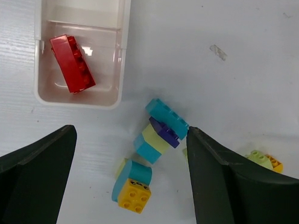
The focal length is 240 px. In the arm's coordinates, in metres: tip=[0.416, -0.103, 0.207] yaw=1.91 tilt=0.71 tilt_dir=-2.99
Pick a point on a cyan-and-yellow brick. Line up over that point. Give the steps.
Cyan-and-yellow brick: at (132, 183)
Going straight down, the gripper lands at: (113, 96)
Error right in the image ~ 0.022 m
Error up in the image ~ -0.109 m
Image right, in the arm's axes = (cos(yaw), sin(yaw)) = (cos(1.91), sin(1.91)) = (-0.333, 0.943)
Image up, in the arm's axes = (-sin(yaw), cos(yaw)) = (-0.943, -0.333)
Move = error right * image right + error up * image up = 0.022 * (-0.333, 0.943) + (-0.109) * (-0.943, -0.333) = (0.095, 0.057) m
Goal = tip + move = (0.416, -0.103) + (0.095, 0.057) = (0.511, -0.046) m
Distance to move = sqrt(0.095**2 + 0.057**2) = 0.111 m
Already lined up (within 0.02 m)? 0.111 >= 0.02, so no
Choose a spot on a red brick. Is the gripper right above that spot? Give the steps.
Red brick: at (72, 70)
Going straight down, the gripper lands at: (113, 96)
Error right in the image ~ -0.048 m
Error up in the image ~ 0.033 m
Image right, in the arm's axes = (cos(yaw), sin(yaw)) = (cos(1.91), sin(1.91)) = (-0.333, 0.943)
Image up, in the arm's axes = (-sin(yaw), cos(yaw)) = (-0.943, -0.333)
Move = error right * image right + error up * image up = -0.048 * (-0.333, 0.943) + 0.033 * (-0.943, -0.333) = (-0.015, -0.056) m
Goal = tip + move = (0.416, -0.103) + (-0.015, -0.056) = (0.401, -0.159) m
Distance to move = sqrt((-0.015)**2 + (-0.056)**2) = 0.058 m
Lined up (within 0.02 m)? 0.058 >= 0.02, so no
